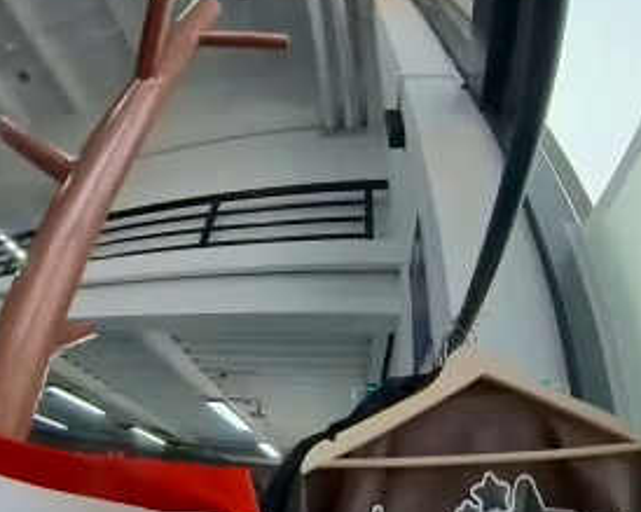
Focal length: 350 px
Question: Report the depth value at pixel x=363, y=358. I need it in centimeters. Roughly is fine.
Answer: 304 cm

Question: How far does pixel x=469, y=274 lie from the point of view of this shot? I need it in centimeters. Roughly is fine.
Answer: 83 cm

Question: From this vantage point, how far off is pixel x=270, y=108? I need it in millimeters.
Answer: 4060 mm

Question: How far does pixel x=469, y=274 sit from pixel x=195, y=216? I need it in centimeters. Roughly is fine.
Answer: 265 cm

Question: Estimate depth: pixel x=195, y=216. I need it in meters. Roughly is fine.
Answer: 3.04 m

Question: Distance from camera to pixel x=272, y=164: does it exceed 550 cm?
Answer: no

